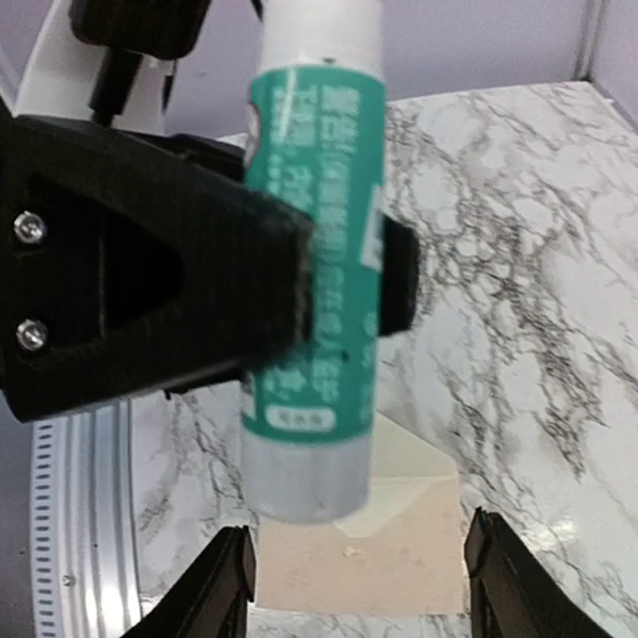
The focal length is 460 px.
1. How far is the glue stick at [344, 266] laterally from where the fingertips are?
left 0.001 metres
